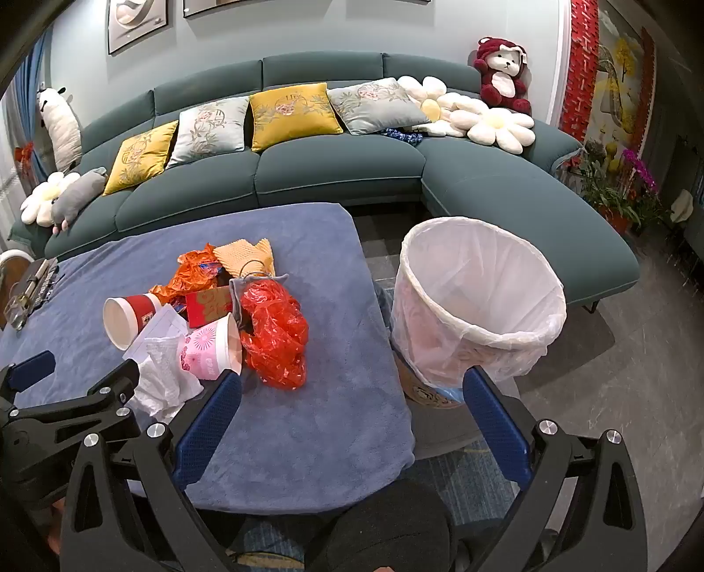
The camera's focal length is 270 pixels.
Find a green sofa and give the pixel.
(352, 176)

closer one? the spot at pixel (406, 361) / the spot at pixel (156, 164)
the spot at pixel (406, 361)

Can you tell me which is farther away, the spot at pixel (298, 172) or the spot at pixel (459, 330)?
the spot at pixel (298, 172)

